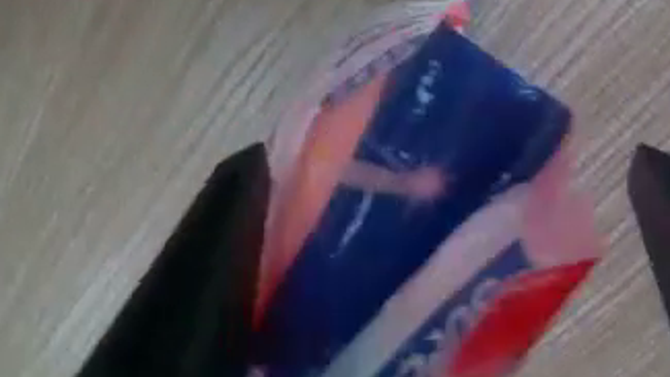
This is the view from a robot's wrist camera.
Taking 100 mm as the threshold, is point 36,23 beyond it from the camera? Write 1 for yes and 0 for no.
1

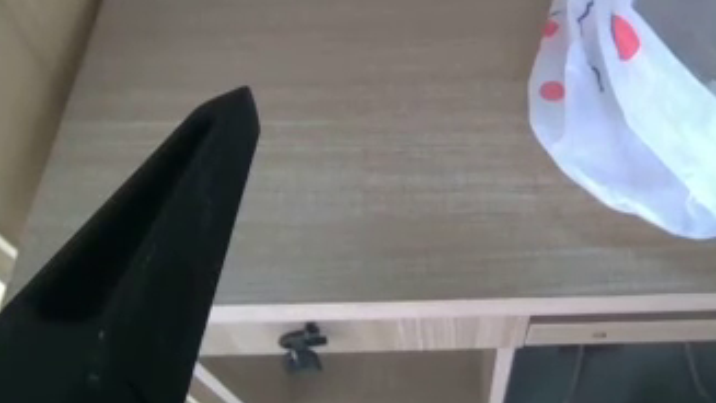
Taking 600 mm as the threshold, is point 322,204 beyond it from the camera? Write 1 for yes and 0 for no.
0

